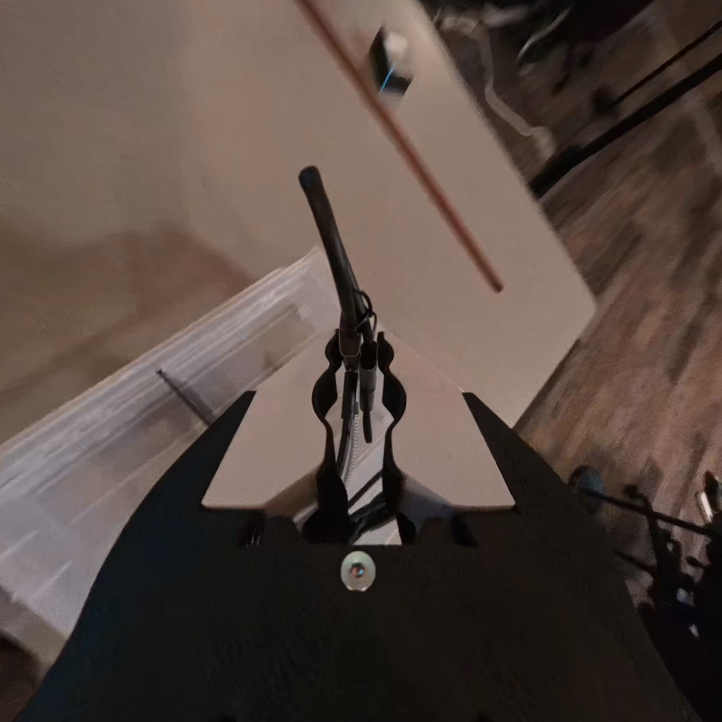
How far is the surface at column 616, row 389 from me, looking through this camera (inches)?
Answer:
66.0 in
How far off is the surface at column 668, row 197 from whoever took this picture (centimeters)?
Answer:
208.3 cm
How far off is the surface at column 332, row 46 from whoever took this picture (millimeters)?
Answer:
370 mm
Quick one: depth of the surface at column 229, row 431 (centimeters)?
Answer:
8.2 cm
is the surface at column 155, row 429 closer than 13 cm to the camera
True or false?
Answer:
false
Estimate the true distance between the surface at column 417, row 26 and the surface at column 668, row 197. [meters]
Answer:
2.707 m
